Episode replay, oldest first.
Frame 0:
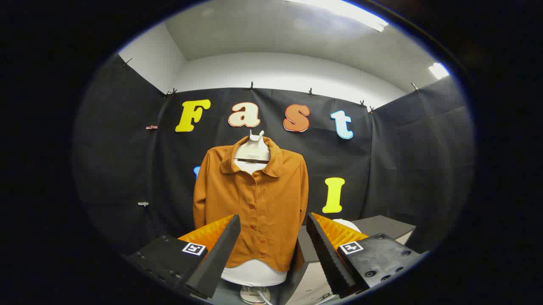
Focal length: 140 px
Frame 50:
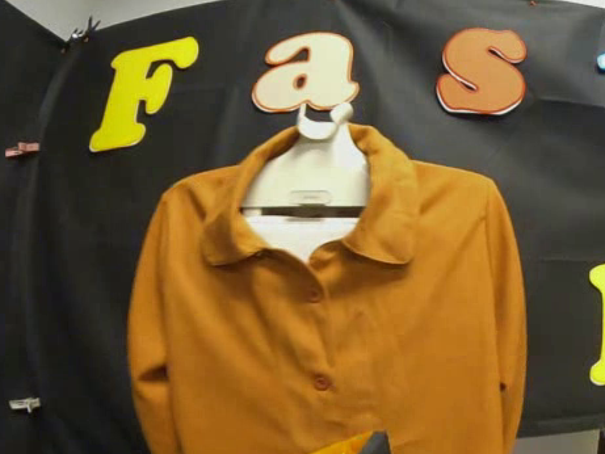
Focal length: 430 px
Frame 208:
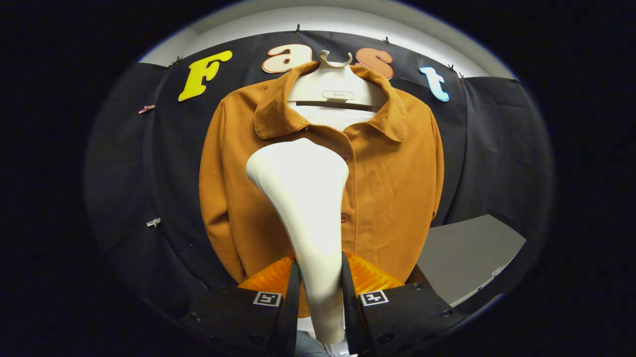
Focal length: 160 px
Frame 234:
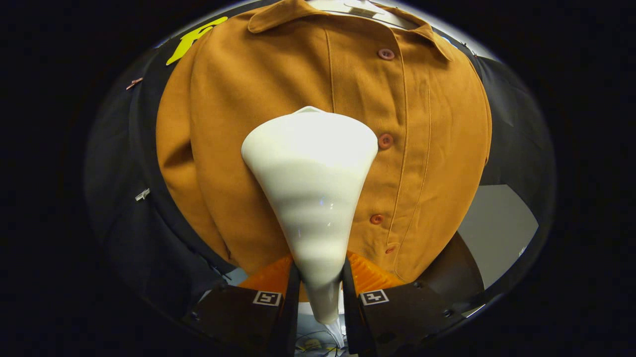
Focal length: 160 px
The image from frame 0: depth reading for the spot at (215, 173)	46.8cm
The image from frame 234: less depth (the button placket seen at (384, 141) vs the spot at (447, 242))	The button placket seen at (384, 141)
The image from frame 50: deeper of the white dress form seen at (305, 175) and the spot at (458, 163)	The spot at (458, 163)
